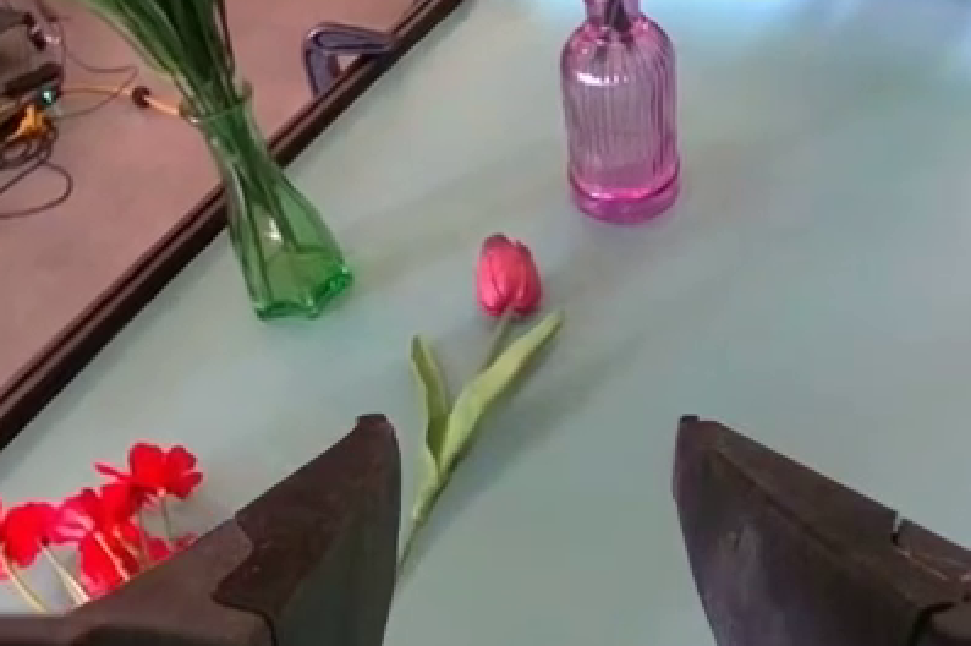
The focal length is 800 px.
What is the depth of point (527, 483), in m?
0.355
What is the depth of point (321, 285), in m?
0.453
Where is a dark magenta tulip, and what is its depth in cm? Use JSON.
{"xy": [507, 275], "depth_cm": 40.8}
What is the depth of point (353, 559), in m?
0.079
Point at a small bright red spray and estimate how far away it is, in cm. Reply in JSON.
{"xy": [81, 527], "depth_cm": 33.4}
